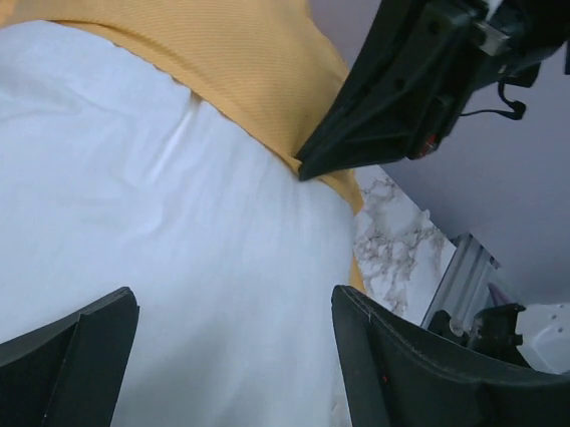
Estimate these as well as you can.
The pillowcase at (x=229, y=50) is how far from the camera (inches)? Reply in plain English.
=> About 10.0 in from the camera.
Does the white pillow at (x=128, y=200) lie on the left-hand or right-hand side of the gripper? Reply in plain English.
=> Hmm, left.
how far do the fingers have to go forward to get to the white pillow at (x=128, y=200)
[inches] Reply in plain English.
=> 2.0 in in the pointing direction.
